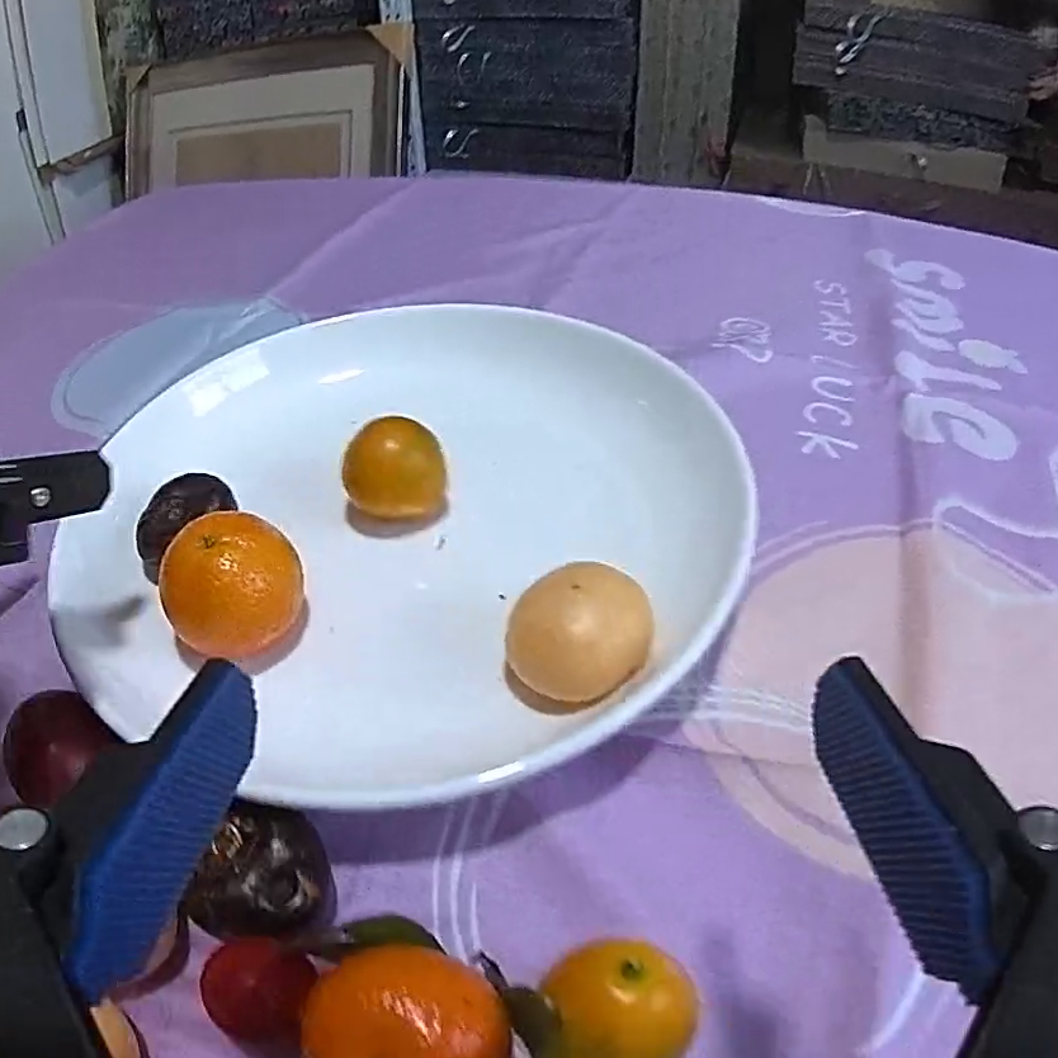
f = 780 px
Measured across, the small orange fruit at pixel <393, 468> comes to 4 cm.
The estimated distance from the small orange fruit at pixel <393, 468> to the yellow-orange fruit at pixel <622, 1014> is 20 cm.
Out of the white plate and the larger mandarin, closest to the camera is the larger mandarin.
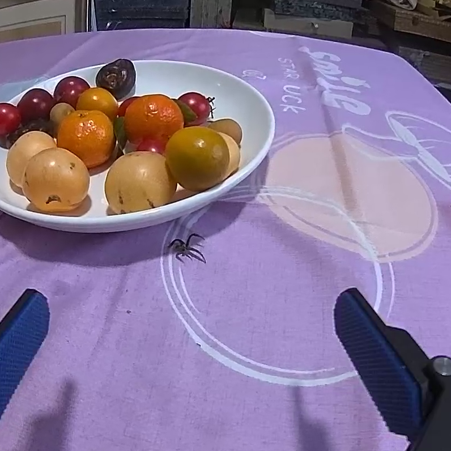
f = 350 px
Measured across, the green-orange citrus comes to 4 cm.
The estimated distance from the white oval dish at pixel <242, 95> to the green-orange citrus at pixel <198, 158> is 15 cm.
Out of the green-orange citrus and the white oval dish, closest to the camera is the green-orange citrus.
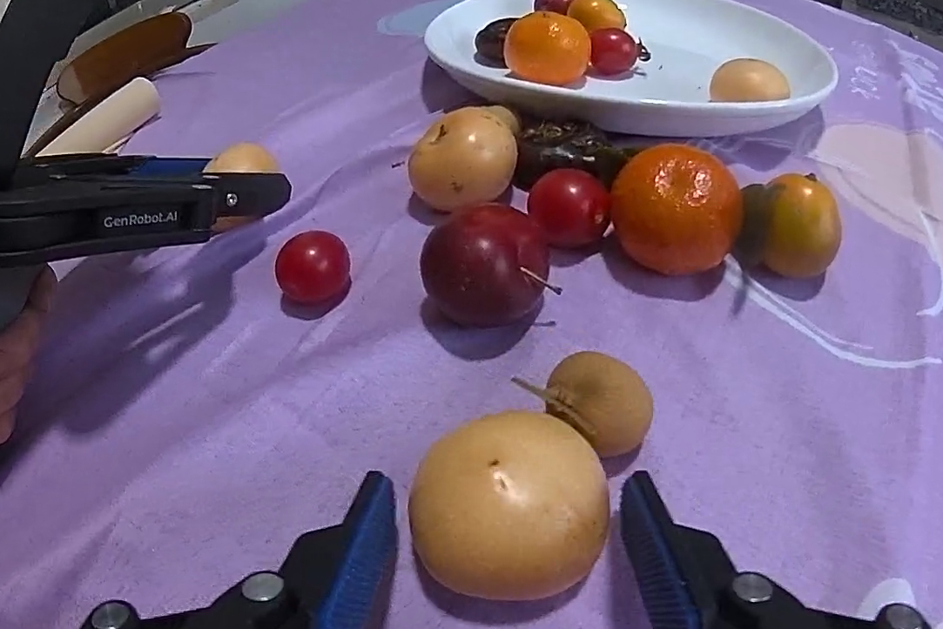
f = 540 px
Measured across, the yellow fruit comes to 4 cm.
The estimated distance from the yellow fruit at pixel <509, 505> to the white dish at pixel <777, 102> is 21 cm.
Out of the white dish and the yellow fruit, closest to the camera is the yellow fruit.
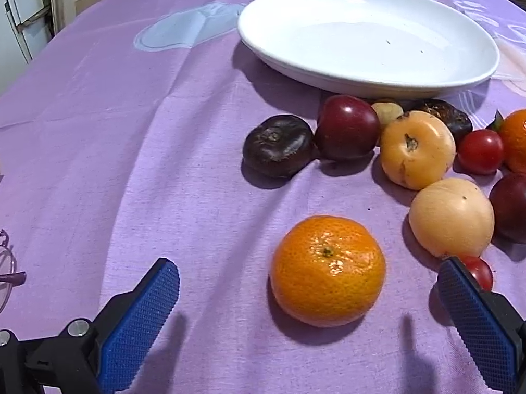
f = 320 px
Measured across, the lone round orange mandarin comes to 5 cm.
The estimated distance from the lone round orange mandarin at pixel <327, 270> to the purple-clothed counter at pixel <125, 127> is 21 cm.
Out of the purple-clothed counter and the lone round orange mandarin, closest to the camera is the lone round orange mandarin.
